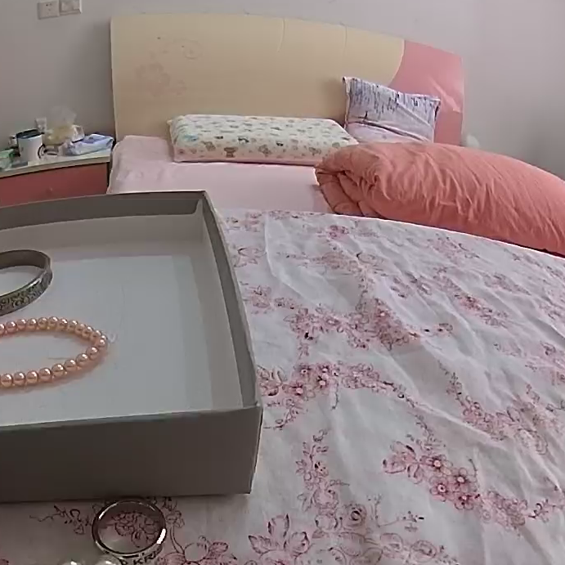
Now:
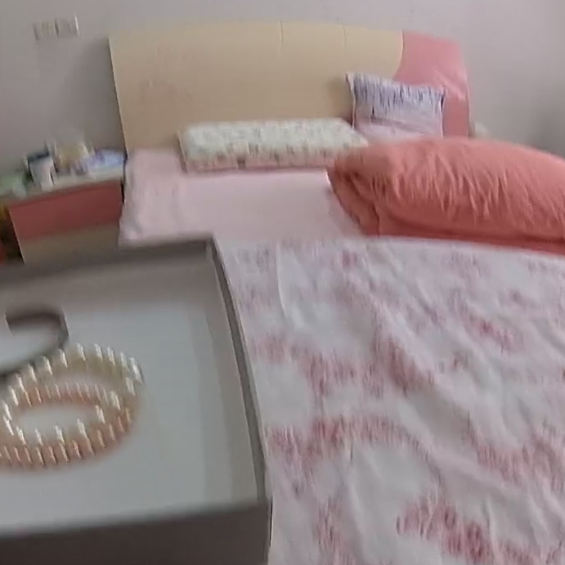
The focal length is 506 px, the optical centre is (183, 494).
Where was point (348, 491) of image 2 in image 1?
[334, 429]
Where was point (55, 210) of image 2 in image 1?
[39, 186]
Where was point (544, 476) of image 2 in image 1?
[529, 436]
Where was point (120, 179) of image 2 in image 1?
[107, 160]
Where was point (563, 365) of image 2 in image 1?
[547, 342]
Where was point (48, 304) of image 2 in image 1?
[33, 249]
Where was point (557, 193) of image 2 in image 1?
[543, 205]
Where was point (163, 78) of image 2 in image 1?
[160, 65]
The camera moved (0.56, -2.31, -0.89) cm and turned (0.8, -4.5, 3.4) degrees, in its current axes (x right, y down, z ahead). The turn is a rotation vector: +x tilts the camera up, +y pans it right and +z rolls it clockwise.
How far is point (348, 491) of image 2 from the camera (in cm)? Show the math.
Same point in image 1: (334, 429)
Lens distortion: too large to triangulate
Depth by eye ≈ 18.0 cm
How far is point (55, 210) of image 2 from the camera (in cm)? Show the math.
Same point in image 1: (39, 186)
Lens distortion: too large to triangulate
Depth by eye ≈ 162.0 cm
